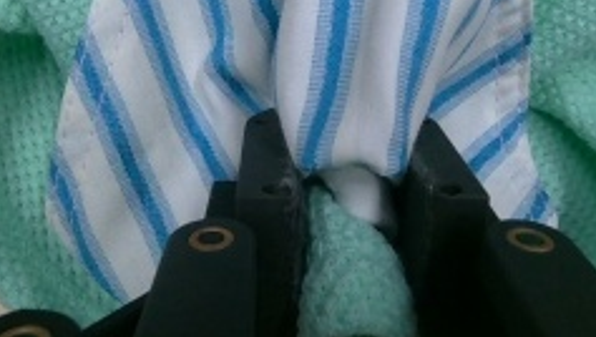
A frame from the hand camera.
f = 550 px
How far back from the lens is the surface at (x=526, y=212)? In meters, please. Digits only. 0.095
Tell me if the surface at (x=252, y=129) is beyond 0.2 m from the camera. Nope
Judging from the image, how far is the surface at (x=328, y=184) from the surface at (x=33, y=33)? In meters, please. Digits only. 0.057
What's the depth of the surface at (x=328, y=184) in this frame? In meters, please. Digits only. 0.092
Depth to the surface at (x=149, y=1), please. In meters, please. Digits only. 0.092
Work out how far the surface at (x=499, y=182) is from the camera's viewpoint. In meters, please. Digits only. 0.095
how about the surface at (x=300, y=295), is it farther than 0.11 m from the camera Nope
